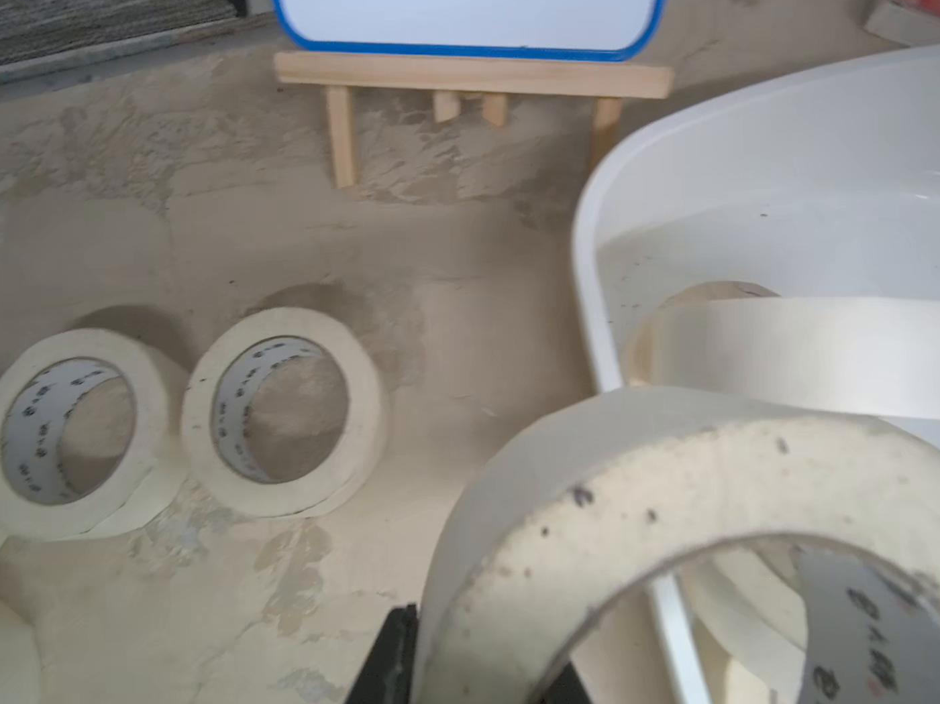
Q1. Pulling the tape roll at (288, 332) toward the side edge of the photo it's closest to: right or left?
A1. Left

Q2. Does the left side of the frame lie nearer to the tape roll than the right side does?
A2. Yes

